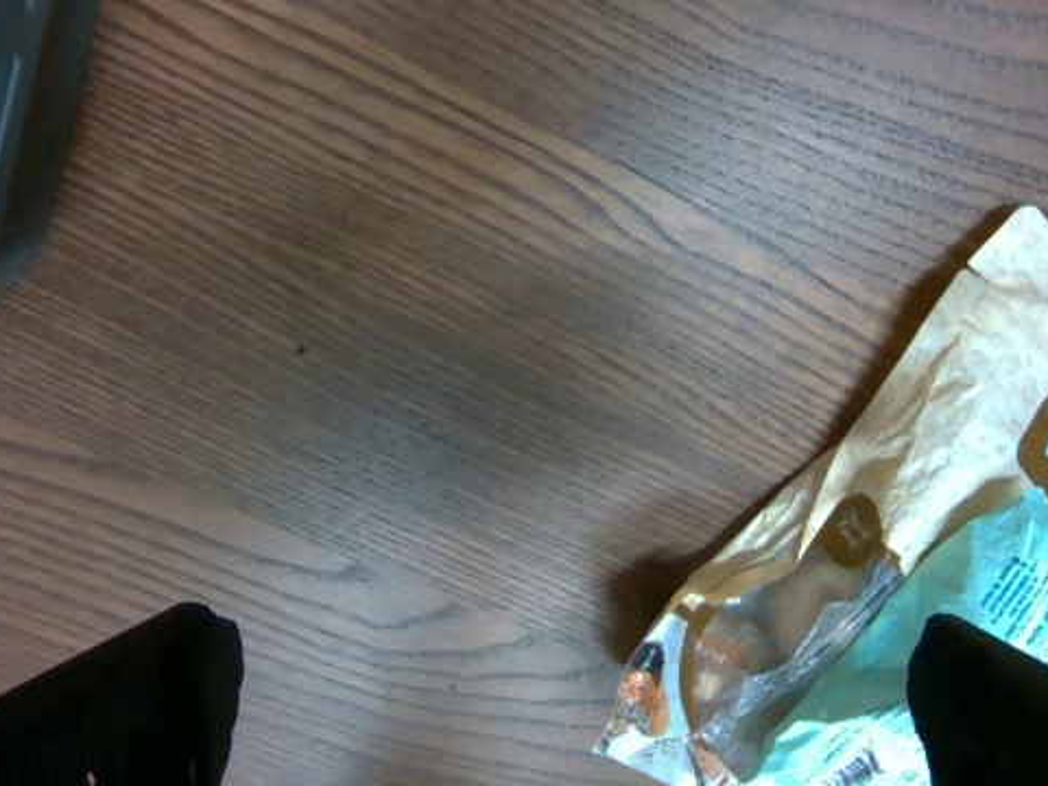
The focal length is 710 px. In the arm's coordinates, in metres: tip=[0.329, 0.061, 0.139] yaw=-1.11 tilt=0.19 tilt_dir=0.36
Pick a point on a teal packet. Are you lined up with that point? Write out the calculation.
Teal packet: pixel (1009, 577)
Where the gripper would land: (555, 381)
Gap right in the picture ≈ 0.128 m
Gap up in the picture ≈ -0.043 m
Picture right, in the arm's axes = (cos(yaw), sin(yaw)) = (cos(-1.11), sin(-1.11)) = (0.445, -0.896)
Picture up, in the arm's axes = (-sin(yaw), cos(yaw)) = (0.896, 0.445)
Move = gap right · picture right + gap up · picture up = 0.128 · (0.445, -0.896) + (-0.043) · (0.896, 0.445) = (0.018, -0.134) m
Target = tip + move = (0.329, 0.061) + (0.018, -0.134) = (0.347, -0.073) m
Distance to move = √(0.018² + (-0.134)²) = 0.135 m
Lined up (within 0.02 m)? 0.135 ≥ 0.02, so no
